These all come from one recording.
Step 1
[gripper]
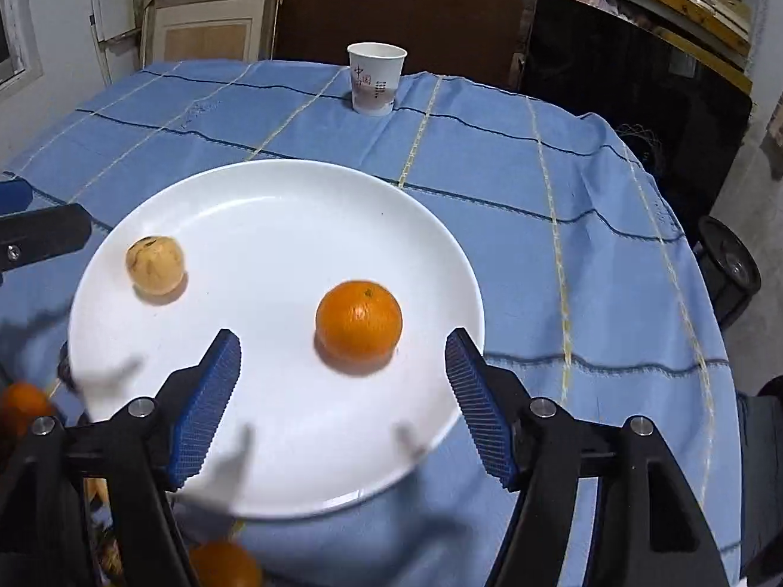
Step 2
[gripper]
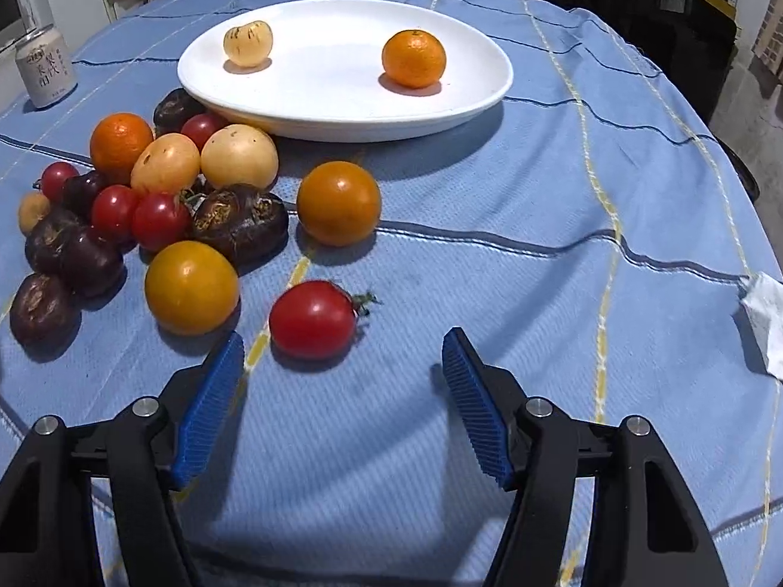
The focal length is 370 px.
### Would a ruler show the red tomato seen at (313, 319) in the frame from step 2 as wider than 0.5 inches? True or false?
true

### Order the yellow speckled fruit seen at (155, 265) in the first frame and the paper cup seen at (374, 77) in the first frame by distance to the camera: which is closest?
the yellow speckled fruit

